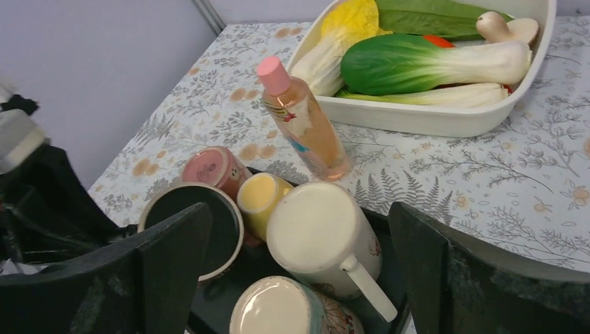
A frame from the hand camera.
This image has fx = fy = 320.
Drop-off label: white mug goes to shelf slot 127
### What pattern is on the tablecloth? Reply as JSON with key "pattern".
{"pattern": "floral and leafy"}

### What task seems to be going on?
Reaching for mugs or cups

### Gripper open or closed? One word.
Open

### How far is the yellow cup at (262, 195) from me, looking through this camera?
0.382 m

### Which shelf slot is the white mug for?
Shelf slot 127

